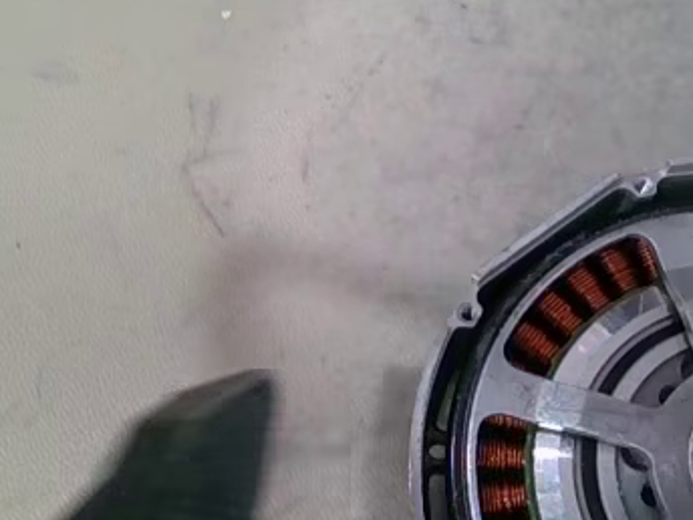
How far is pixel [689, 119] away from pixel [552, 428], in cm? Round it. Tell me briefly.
About 7 centimeters apart.

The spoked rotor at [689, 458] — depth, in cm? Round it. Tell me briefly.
Looks like 11 centimeters.

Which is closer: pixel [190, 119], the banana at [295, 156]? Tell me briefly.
I don't see a banana.

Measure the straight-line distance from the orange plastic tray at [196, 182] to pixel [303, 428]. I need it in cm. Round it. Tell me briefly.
I can't see the orange plastic tray here.

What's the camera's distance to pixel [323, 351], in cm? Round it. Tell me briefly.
It's about 13 centimeters away.

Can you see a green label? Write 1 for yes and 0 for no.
0

